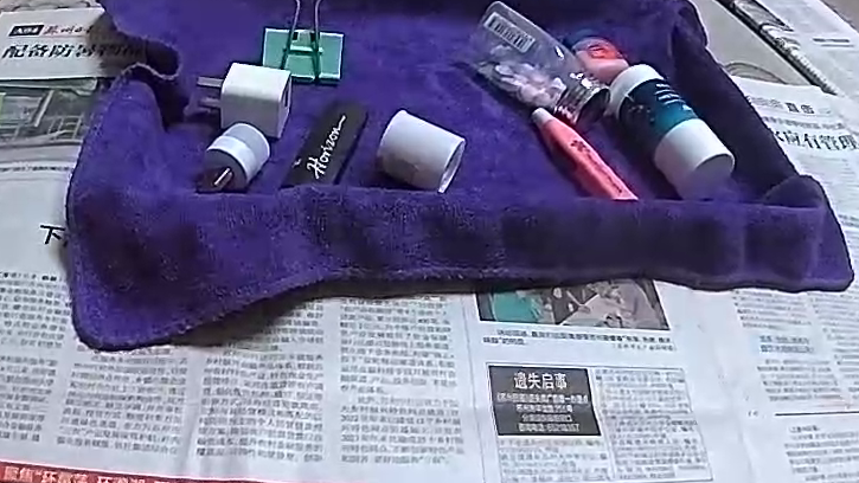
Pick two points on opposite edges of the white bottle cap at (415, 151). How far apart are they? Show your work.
Actual size ~ 3.4 cm
Opposite edges: (382, 136), (456, 170)
Size in pixels = sqrt((456 - 382)**2 + (170 - 136)**2) = 81 px
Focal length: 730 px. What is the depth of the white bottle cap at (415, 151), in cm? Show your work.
Distance from the camera = focal length * actual size / size in pixels = 730 * 3.4 / 81 = 30.6 cm
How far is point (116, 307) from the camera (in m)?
0.262
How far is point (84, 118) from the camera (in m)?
0.333
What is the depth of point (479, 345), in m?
0.274
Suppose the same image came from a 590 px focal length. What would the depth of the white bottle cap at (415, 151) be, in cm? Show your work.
Distance from the camera = focal length * actual size / size in pixels = 590 * 3.4 / 81 = 24.8 cm
